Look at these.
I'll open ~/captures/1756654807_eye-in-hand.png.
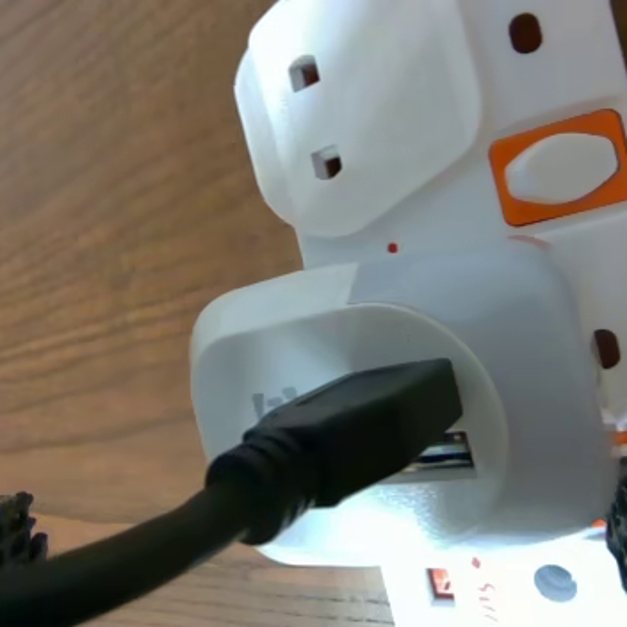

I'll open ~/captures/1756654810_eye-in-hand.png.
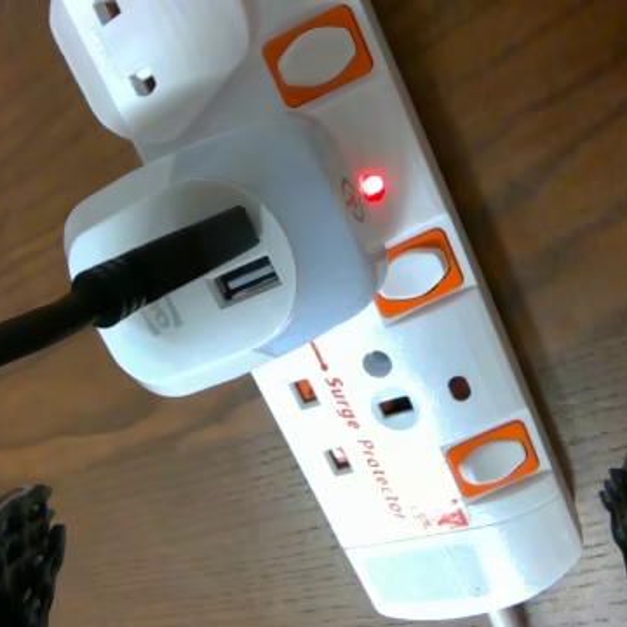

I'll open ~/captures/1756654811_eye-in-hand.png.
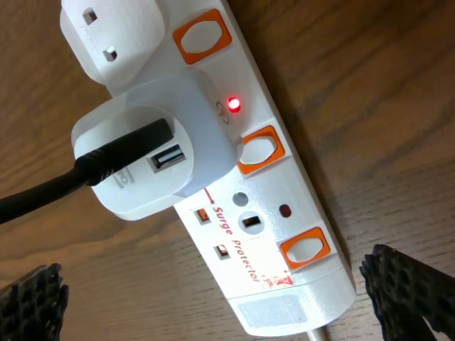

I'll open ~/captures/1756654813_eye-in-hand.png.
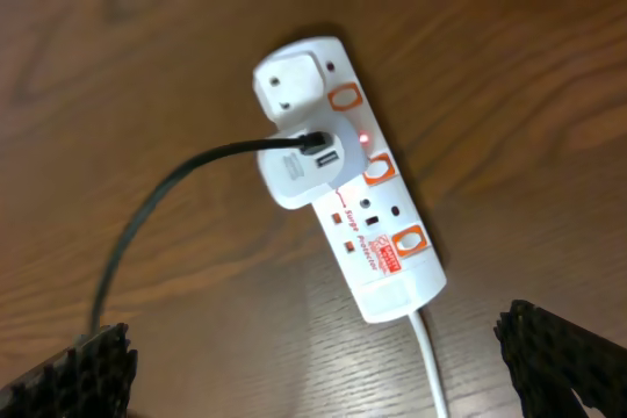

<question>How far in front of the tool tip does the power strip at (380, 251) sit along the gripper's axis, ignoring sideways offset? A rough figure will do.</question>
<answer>16 cm</answer>
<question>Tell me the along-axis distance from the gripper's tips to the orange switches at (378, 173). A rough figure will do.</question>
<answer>17 cm</answer>
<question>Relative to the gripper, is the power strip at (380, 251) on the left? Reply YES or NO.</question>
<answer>NO</answer>
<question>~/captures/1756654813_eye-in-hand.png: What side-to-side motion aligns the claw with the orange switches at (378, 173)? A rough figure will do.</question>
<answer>right by 5 cm</answer>
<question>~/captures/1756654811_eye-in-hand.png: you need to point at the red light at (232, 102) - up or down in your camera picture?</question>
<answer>up</answer>
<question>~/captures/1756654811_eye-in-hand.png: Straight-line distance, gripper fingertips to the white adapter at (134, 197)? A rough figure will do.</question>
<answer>5 cm</answer>
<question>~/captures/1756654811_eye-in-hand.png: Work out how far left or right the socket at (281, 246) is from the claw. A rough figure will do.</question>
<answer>right by 4 cm</answer>
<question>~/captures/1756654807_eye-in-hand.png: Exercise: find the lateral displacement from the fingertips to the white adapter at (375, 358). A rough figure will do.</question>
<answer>right by 1 cm</answer>
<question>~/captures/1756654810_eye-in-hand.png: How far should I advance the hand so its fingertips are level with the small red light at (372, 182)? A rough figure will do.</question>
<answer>6 cm</answer>
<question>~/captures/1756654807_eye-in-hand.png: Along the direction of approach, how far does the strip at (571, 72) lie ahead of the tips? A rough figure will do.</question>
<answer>3 cm</answer>
